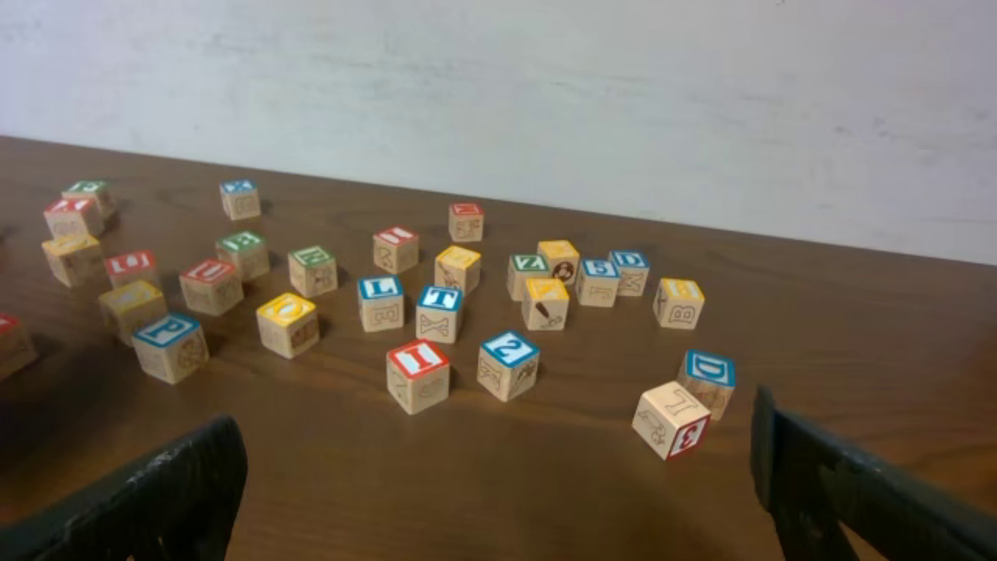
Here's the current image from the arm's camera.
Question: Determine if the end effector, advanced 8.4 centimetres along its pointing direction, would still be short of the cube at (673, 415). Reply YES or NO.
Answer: YES

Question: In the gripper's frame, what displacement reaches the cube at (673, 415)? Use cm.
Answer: Right by 10.5 centimetres, down by 12.5 centimetres, forward by 16.6 centimetres

